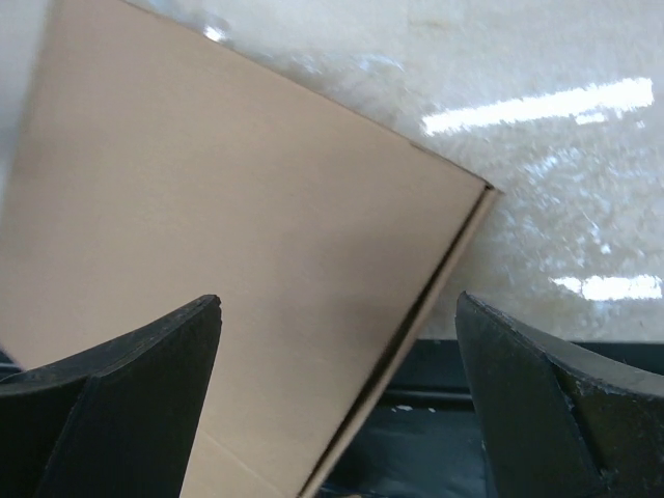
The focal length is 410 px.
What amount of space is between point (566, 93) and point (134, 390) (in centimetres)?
22.0

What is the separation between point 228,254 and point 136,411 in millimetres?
119

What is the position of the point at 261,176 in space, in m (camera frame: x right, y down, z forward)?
(-0.036, -0.036, 0.190)

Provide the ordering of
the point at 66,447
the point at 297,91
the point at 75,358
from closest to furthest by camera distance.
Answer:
the point at 66,447
the point at 75,358
the point at 297,91

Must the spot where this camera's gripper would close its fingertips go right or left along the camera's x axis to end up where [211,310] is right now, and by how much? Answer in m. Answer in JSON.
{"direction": "left", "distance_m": 0.042}

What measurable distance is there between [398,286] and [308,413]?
0.078 m

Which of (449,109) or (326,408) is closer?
(326,408)

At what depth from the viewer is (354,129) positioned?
6.76 inches

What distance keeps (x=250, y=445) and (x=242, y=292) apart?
0.081 meters

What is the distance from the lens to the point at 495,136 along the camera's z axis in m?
0.212

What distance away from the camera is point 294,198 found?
0.186 meters

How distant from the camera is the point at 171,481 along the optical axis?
0.107 meters

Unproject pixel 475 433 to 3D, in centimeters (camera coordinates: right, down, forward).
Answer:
(7.8, 10.2, 23.3)

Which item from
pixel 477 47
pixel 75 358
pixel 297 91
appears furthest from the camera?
pixel 477 47

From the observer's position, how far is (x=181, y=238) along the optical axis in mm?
210

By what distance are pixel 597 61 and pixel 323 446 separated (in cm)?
22.6

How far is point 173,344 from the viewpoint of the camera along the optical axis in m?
0.107

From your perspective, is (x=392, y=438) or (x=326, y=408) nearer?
(x=326, y=408)

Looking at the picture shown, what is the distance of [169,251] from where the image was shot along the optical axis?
0.702ft

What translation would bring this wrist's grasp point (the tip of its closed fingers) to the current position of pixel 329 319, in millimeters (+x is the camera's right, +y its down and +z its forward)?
(-4, 11, 37)

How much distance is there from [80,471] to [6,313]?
0.868ft

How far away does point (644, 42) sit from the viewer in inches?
7.28

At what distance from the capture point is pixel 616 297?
0.203 metres

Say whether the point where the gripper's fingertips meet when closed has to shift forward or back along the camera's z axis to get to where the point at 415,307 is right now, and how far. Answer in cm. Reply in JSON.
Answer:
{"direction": "forward", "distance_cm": 2.5}

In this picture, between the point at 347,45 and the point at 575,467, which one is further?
the point at 347,45

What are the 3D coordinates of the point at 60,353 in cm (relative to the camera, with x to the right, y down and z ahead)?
(-17.6, 6.2, 25.4)

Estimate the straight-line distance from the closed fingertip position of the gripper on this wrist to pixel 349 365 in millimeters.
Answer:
49
